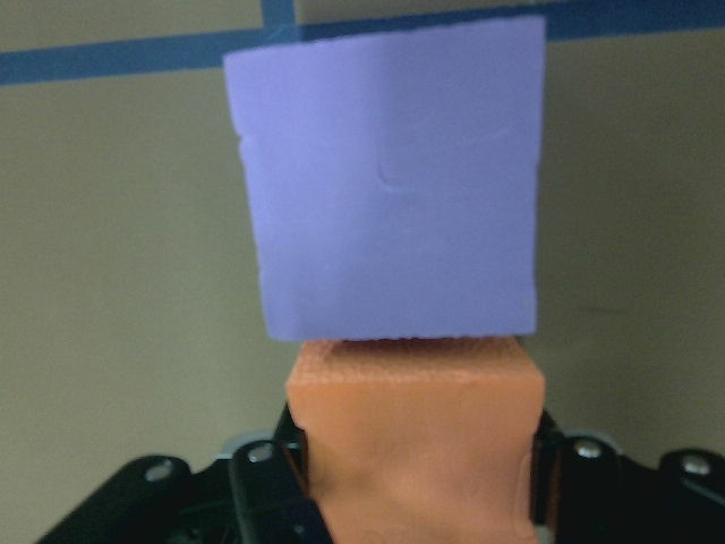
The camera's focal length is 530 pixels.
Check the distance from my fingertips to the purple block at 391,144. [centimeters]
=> 8.6
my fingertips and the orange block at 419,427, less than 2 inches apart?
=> yes
